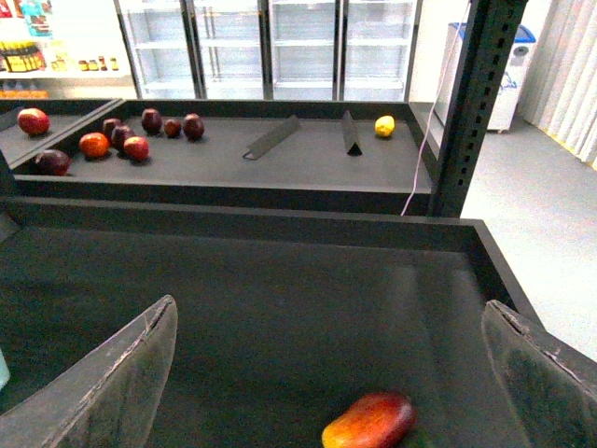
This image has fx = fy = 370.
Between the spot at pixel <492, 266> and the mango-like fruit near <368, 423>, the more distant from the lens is the spot at pixel <492, 266>.
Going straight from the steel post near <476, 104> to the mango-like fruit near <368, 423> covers 551 mm.
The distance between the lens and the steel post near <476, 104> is 653 mm.
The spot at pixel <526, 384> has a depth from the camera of 82 mm.
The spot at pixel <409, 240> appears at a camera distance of 789 mm.
